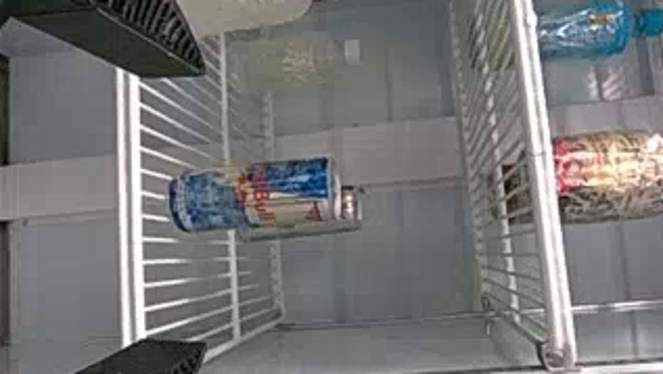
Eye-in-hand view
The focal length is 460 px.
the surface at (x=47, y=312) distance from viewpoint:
73 cm
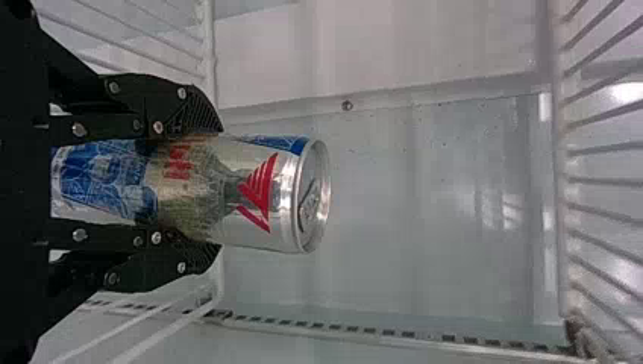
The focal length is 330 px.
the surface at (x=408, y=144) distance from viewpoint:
28 cm
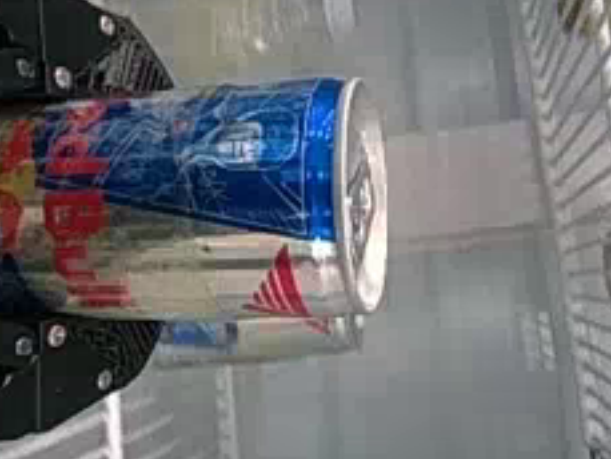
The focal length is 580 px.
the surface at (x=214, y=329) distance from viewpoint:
33 cm
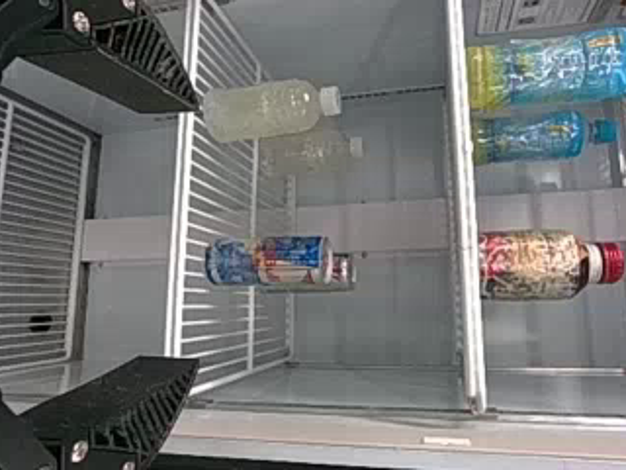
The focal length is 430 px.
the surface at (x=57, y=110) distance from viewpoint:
85 cm
